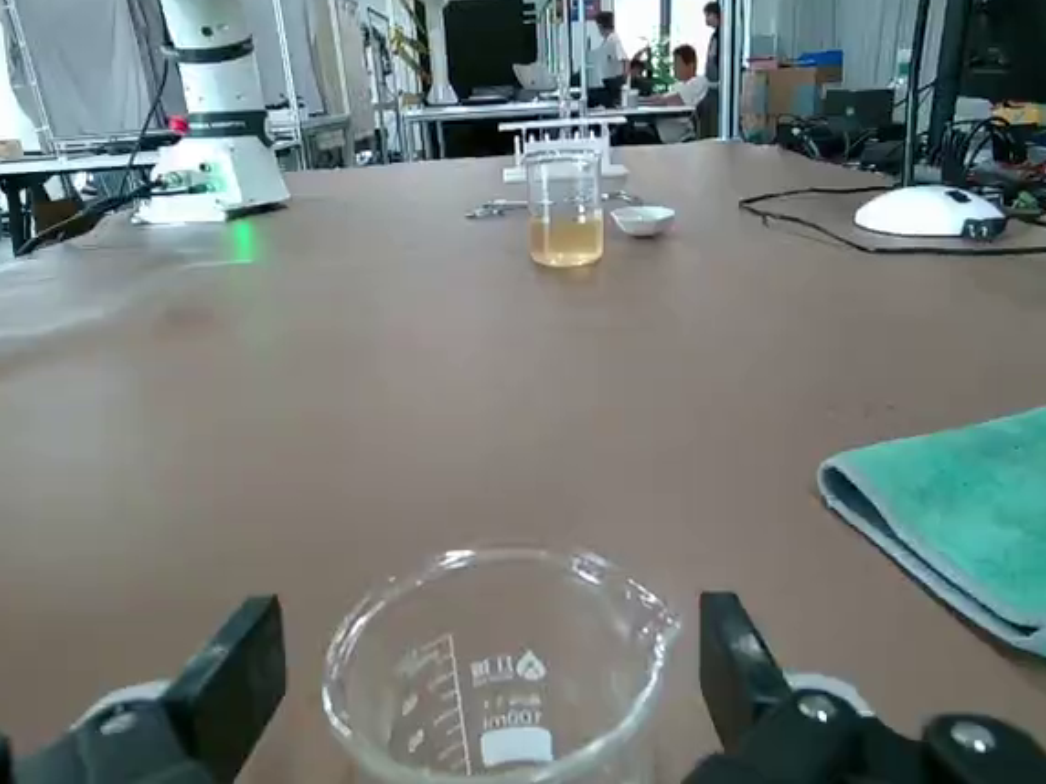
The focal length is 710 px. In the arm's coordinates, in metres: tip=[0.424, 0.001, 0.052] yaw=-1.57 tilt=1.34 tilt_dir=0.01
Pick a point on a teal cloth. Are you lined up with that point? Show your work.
Teal cloth: at (999, 510)
Spot straight below the gripper: (498, 608)
Error right in the image ≈ 0.168 m
Error up in the image ≈ 0.086 m
Image right, in the arm's axes = (cos(yaw), sin(yaw)) = (cos(-1.57), sin(-1.57)) = (0.001, -1.000)
Image up, in the arm's axes = (-sin(yaw), cos(yaw)) = (1.000, 0.001)
Move = error right × image right + error up × image up = 0.168 × (0.001, -1.000) + 0.086 × (1.000, 0.001) = (0.086, -0.168) m
Target = tip + move = (0.424, 0.001) + (0.086, -0.168) = (0.510, -0.167) m
Distance to move = √(0.086² + (-0.168)²) = 0.189 m
Lined up (within 0.02 m)? 0.189 ≥ 0.02, so no
